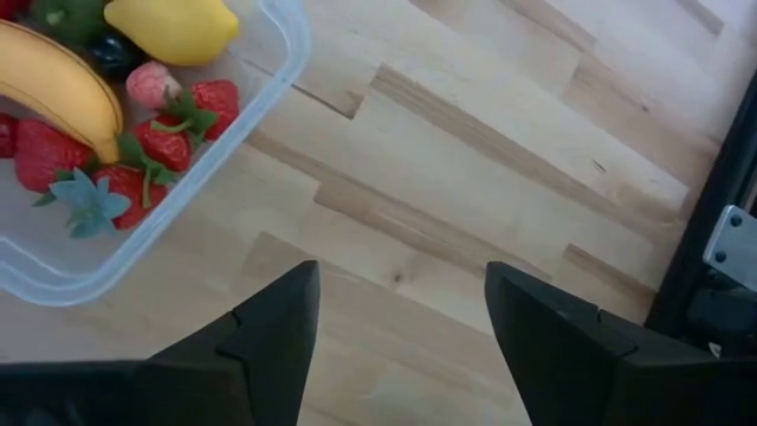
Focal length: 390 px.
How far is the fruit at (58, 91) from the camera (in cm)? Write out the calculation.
Physical span ≈ 3.4 cm
Edge pixels: (41, 117), (80, 58)
Span in pixels = √((80 - 41)² + (117 - 58)²) = 71 px
Distance from the camera = focal length × physical span / span in pixels = 390 × 3.4 / 71 = 18.7 cm
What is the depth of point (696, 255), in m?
0.299
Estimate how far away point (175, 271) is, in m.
0.229
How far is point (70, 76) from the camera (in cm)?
18.3
